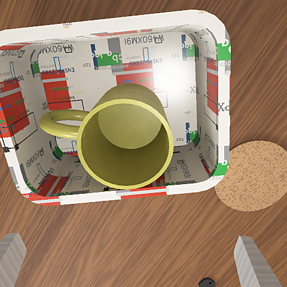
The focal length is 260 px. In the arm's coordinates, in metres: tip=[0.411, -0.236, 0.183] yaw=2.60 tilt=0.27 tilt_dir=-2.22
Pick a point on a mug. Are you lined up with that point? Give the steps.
Mug: at (119, 136)
Where the gripper would land: (136, 141)
Gap right in the image ≈ -0.017 m
Gap up in the image ≈ 0.005 m
Image right, in the arm's axes = (cos(yaw), sin(yaw)) = (cos(2.60), sin(2.60)) = (-0.857, 0.516)
Image up, in the arm's axes = (-sin(yaw), cos(yaw)) = (-0.516, -0.857)
Move = gap right × image right + gap up × image up = -0.017 × (-0.857, 0.516) + 0.005 × (-0.516, -0.857) = (0.012, -0.013) m
Goal = tip + move = (0.411, -0.236) + (0.012, -0.013) = (0.423, -0.249) m
Length of the move = √(0.012² + (-0.013)²) = 0.018 m
Lined up (within 0.02 m)? 0.018 < 0.02, so yes
